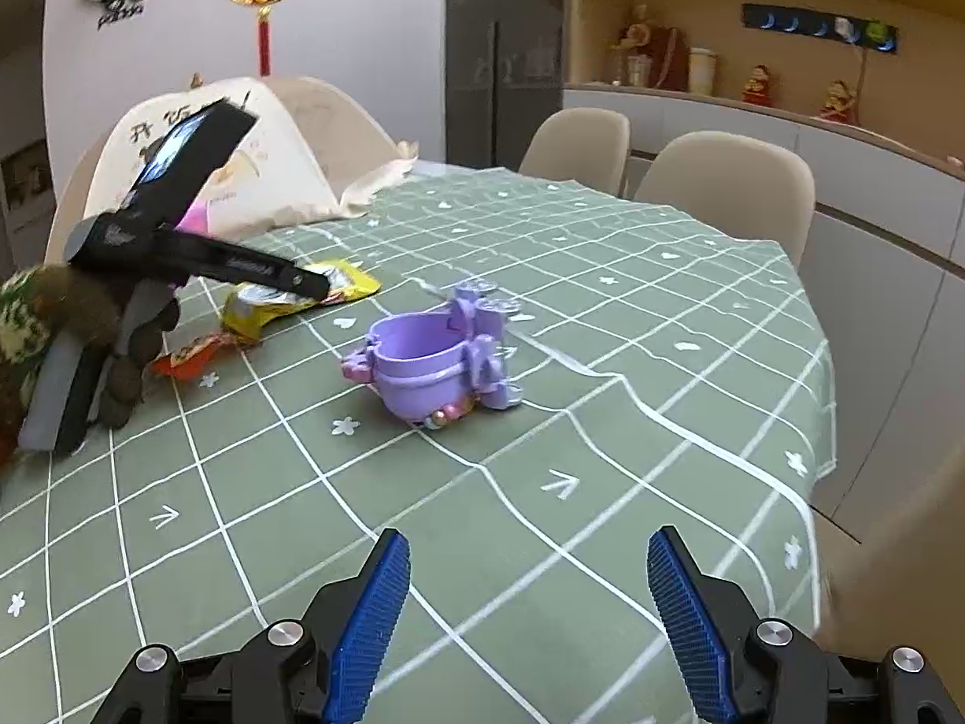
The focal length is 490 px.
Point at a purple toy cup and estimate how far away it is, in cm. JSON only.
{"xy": [424, 389], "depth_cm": 20.2}
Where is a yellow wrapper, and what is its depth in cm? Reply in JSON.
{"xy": [249, 307], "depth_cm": 27.9}
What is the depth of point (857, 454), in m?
1.02
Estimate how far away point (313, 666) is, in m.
0.07
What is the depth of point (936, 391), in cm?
79.3
